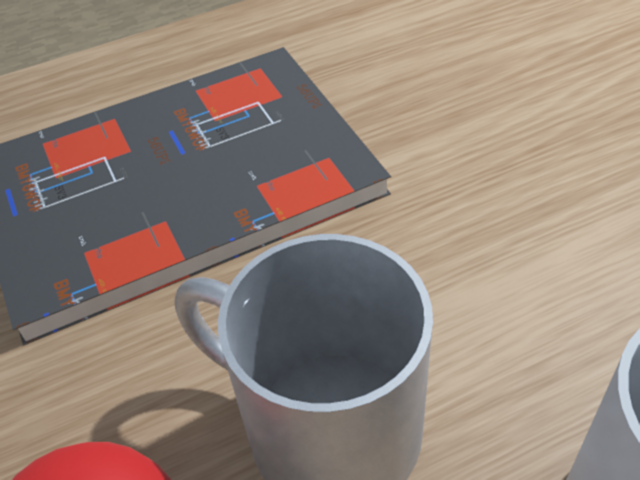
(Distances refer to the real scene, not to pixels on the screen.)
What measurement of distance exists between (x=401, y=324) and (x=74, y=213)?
213 mm

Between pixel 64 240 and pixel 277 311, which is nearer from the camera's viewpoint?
pixel 277 311

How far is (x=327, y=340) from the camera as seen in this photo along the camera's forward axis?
357 mm

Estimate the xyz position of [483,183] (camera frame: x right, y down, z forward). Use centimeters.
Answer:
(9.7, -3.4, 44.4)

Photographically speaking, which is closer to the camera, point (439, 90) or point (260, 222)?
point (260, 222)

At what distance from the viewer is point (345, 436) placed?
0.267m

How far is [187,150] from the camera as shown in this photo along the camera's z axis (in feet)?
1.501

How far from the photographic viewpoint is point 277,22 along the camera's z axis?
0.570 m

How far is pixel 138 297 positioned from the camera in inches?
15.88

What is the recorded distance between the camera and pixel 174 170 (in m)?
0.446

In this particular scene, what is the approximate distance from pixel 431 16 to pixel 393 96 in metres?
0.099

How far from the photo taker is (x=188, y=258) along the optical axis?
40.1 centimetres

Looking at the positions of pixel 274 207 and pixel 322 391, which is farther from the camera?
pixel 274 207

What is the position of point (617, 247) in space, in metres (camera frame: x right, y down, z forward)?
(0.162, 0.004, 0.406)

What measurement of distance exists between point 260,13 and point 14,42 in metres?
1.521

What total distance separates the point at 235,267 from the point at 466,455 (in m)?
0.160

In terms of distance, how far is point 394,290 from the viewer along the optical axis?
307 mm

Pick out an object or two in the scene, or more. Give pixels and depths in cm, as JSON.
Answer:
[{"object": "mug", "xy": [322, 351], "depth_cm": 36.4}]
